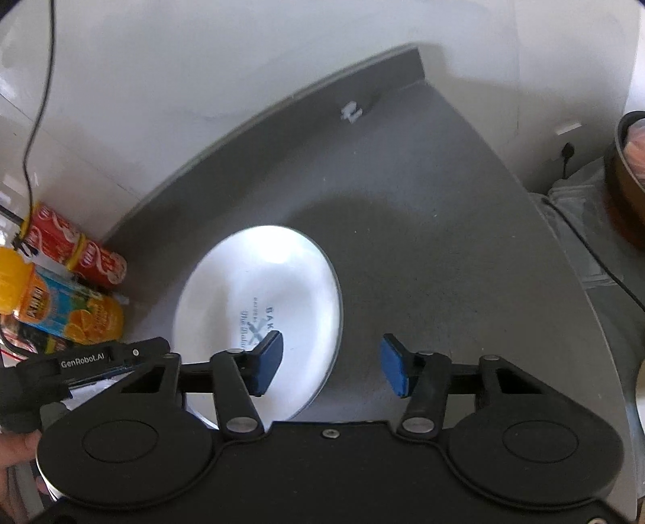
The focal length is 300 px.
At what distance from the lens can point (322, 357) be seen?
0.626 feet

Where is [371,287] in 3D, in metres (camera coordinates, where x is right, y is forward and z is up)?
(0.028, 0.226, -0.017)

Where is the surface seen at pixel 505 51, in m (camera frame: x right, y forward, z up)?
(0.236, 0.282, 0.293)

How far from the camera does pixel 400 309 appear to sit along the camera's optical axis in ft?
0.689

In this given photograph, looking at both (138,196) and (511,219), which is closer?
(511,219)

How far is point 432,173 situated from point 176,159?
0.998 feet

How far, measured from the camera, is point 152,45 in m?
0.198

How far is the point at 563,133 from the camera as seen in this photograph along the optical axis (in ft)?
1.415

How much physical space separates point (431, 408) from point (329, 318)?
14.0 cm

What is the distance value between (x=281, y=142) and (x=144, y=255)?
0.865 ft

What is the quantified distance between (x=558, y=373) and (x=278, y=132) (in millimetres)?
357

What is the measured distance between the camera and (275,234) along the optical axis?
0.805 ft

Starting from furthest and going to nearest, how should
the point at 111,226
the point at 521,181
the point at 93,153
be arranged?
the point at 521,181 > the point at 111,226 > the point at 93,153

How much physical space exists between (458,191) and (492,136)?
299mm

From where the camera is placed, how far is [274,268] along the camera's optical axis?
25.5 centimetres

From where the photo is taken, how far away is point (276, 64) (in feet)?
0.871

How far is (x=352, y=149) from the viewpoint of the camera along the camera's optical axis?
293mm

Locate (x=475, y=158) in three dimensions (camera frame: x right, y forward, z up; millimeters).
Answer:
(126, 232, 94)

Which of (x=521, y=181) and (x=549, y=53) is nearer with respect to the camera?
(x=549, y=53)

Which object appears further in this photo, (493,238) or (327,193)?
(327,193)

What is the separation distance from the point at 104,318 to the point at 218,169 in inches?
10.15

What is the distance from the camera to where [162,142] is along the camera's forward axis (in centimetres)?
30.1

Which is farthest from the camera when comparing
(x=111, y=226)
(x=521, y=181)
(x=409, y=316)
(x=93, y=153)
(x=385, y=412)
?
(x=521, y=181)
